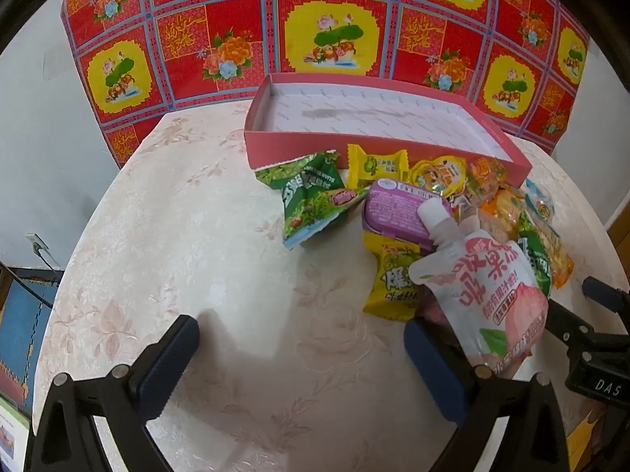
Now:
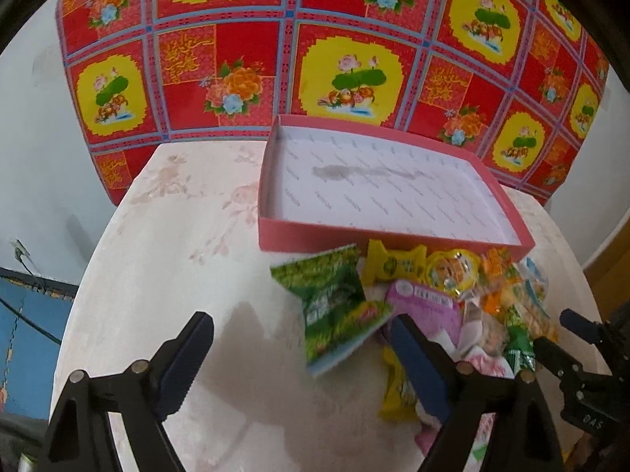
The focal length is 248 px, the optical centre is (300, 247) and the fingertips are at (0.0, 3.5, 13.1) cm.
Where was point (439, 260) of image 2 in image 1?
[424, 167]
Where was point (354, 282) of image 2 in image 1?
[331, 174]
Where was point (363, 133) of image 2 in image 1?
[350, 83]
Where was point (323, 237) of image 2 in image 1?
[304, 143]
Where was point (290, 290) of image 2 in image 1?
[272, 187]
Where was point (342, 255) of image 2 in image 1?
[319, 151]
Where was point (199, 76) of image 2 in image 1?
[196, 49]
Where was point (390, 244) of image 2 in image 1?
[369, 150]
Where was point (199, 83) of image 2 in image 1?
[196, 55]
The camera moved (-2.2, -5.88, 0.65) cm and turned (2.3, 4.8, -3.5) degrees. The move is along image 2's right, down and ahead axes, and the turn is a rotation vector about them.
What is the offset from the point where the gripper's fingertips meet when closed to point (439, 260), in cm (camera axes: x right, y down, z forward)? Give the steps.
In image 1: (424, 167)
Lens distortion: too large to triangulate
Depth ≈ 16.8 cm
Right of the camera ≈ 10.6 cm
Down from the camera ≈ 1.0 cm
From the fingertips = (right, down, depth) − fingertips = (10.6, 1.0, 16.8) − (0.0, 3.5, 13.1) = (10.6, -2.5, 3.7) cm
Between the fingers? no
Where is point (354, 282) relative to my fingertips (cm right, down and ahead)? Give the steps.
In image 1: (331, 174)
Lens distortion: small
With the camera's turn undone = (331, 174) rotated by (-2.3, -4.8, 3.5) degrees = (314, 187)
Shift in y = 187 − 282 = -95 px
Pixels from centre = 187 − 247 = -60 px
Depth = (focal length × move down − pixels from centre × move ahead) / shift = (248 × (-5.88) − (-60) × 0.65) / (-95) = (-1458.24 − (-39)) / (-95) = -1419.24 / (-95) = 14.9 cm
Right of the camera = (x − centre x) × depth / focal length = (354 − 300) × 14.9 / 248 = 3.2 cm
Down from the camera = (y − centre y) × depth / focal length = (282 − 247) × 14.9 / 248 = 2.1 cm
From the fingertips = (right, down, depth) − fingertips = (3.2, 2.1, 14.9) − (0.0, 3.5, 13.1) = (3.2, -1.4, 1.8) cm
Between the fingers? no
